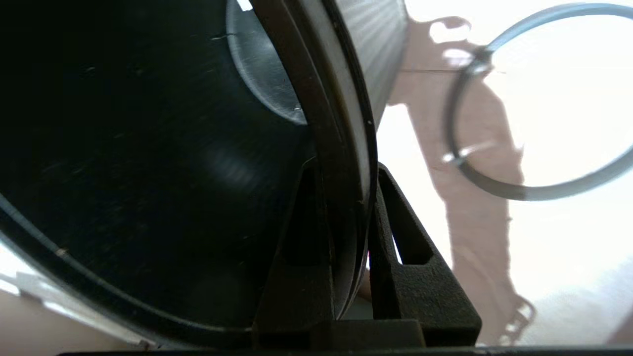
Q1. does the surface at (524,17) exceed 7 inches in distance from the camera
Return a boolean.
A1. True

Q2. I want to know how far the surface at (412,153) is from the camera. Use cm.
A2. 46.6 centimetres.

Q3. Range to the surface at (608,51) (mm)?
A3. 346 millimetres.

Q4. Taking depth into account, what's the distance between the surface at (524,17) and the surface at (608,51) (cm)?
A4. 10.1 centimetres.

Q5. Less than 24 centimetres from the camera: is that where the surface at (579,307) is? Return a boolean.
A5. False

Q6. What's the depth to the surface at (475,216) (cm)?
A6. 50.3 centimetres.

